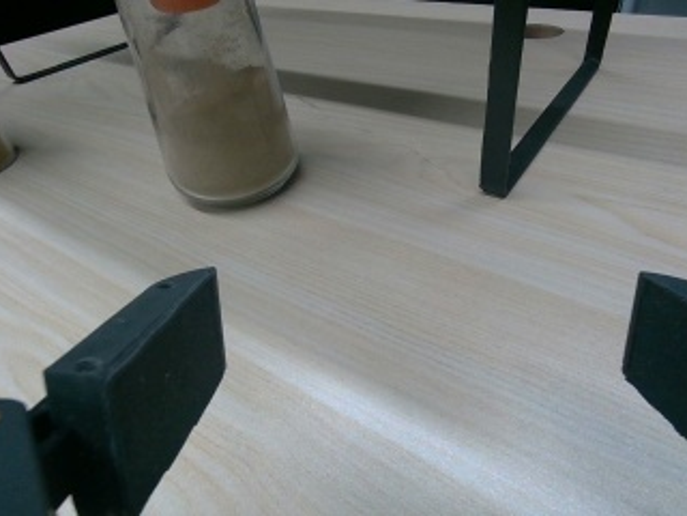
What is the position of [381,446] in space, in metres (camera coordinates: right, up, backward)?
(0.012, -0.057, -0.141)

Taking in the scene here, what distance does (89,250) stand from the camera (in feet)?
0.781

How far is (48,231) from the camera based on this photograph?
0.256 metres

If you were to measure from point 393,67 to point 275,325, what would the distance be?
29.8 cm

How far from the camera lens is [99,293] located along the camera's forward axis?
0.211m

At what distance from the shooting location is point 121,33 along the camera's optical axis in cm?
58.5

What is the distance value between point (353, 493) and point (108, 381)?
94 millimetres

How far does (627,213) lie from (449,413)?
14.2 centimetres

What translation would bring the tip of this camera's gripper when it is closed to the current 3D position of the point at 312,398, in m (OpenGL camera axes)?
(-0.028, -0.041, -0.046)

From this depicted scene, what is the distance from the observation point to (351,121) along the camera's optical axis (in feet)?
1.065

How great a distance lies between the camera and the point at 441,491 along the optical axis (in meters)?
0.129

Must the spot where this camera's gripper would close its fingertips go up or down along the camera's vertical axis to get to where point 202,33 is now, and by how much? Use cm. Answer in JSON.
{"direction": "up", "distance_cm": 10.2}

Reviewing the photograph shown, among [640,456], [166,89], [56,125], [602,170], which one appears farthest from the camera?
[56,125]

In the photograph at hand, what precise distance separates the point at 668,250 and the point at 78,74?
20.23 inches

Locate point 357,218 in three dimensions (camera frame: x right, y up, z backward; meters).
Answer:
(0.008, 0.020, -0.234)

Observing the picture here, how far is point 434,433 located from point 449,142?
0.641 ft

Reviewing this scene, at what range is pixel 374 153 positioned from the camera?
285mm

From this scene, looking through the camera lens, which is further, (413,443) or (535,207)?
(535,207)

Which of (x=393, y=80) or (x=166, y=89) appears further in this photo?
(x=393, y=80)

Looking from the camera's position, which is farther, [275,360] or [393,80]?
[393,80]

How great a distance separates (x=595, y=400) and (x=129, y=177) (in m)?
0.275

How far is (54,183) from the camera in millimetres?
296

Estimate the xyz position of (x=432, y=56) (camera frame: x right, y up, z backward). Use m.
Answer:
(0.081, 0.181, -0.413)

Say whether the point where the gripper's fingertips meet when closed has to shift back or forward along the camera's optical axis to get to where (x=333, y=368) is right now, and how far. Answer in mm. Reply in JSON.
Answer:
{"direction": "forward", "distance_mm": 55}

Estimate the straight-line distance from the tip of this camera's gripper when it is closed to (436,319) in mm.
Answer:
71

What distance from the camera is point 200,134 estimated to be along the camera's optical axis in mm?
229

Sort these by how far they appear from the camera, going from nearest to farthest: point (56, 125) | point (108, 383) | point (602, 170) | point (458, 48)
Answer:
point (108, 383)
point (602, 170)
point (56, 125)
point (458, 48)
